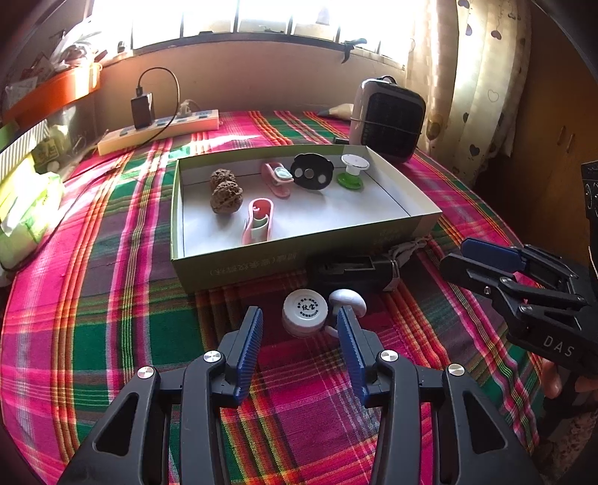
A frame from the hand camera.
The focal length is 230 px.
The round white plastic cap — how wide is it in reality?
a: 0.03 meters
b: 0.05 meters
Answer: a
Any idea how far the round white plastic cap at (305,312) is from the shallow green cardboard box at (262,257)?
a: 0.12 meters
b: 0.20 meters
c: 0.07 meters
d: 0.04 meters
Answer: d
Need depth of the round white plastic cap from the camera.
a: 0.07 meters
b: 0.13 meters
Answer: b
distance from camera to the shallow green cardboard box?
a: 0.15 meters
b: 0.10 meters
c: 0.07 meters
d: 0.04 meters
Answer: a
